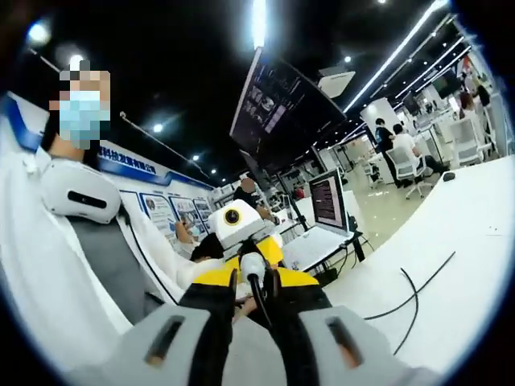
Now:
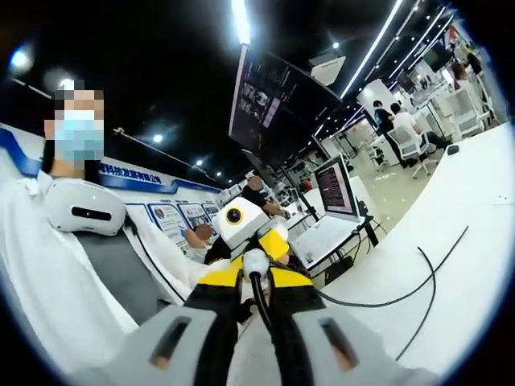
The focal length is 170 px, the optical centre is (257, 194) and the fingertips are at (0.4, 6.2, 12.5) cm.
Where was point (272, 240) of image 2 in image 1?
[270, 246]
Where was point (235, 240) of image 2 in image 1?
[229, 241]
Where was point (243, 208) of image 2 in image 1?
[242, 211]
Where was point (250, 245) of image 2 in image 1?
[246, 248]
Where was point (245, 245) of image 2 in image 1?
[238, 247]
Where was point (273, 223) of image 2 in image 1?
[270, 229]
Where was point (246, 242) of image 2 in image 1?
[240, 244]
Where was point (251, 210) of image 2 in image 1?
[249, 213]
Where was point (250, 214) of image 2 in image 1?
[248, 217]
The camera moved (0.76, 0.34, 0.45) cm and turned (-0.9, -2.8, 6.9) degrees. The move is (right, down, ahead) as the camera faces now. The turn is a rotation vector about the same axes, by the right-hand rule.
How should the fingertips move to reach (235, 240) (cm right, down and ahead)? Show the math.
In image 1: (229, 241)
Lens distortion: small
With the camera's turn undone = (229, 241) rotated by (0.9, 2.8, -6.9) degrees = (243, 240)
Disparity in x = 243 - 235 = 8 px, too small to triangulate
Estimated depth: about 25.1 cm
Right of the camera: about -3.4 cm
Down from the camera: about 7.0 cm
Offset = (right, down, depth) - fingertips = (-3.4, 7.0, 25.1) - (0.4, 6.2, 12.5) = (-3.8, 0.8, 12.6) cm
Would the fingertips close on that exact spot? no
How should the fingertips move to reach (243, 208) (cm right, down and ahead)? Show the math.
In image 1: (242, 211)
Lens distortion: small
With the camera's turn undone = (242, 211) rotated by (0.9, 2.8, -6.9) degrees = (252, 209)
Disparity in x = 252 - 243 = 9 px, too small to triangulate
Estimated depth: about 25.8 cm
Right of the camera = (x - centre x) * depth / focal length = (243 - 257) * 25.8 / 170 = -2.1 cm
Down from the camera = (y - centre y) * depth / focal length = (208 - 194) * 25.8 / 170 = 2.1 cm
Offset = (right, down, depth) - fingertips = (-2.1, 2.1, 25.8) - (0.4, 6.2, 12.5) = (-2.5, -4.1, 13.3) cm
Would the fingertips close on that exact spot? no
